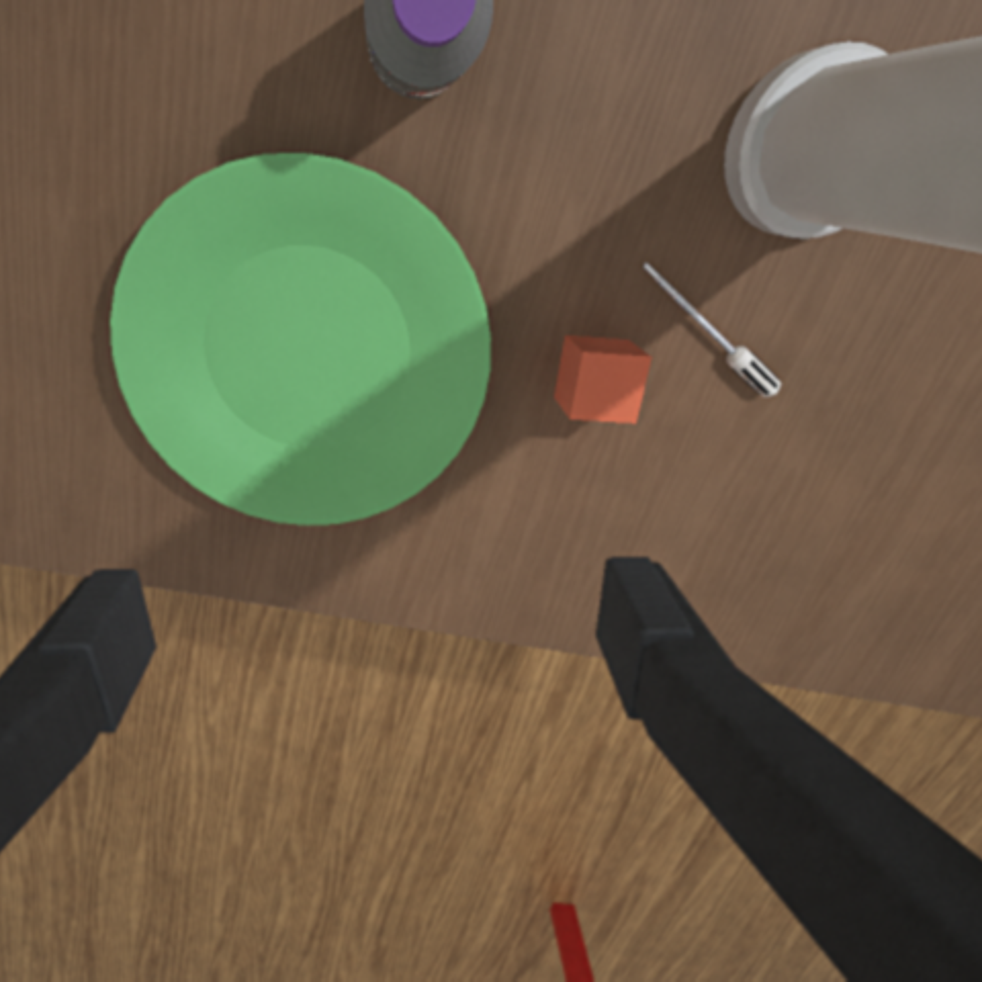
if the hand moves 120 mm straight ahead, does it still fall short of the plate at (301, 338)
Yes or no?
Answer: Yes.
Robot, how far are your fingertips from the screwdriver at (735, 356)?
Answer: 358 mm.
In the tool frame, where vertically is point (739, 215) compared with the gripper's line of pointing?
Answer: Up 37 mm.
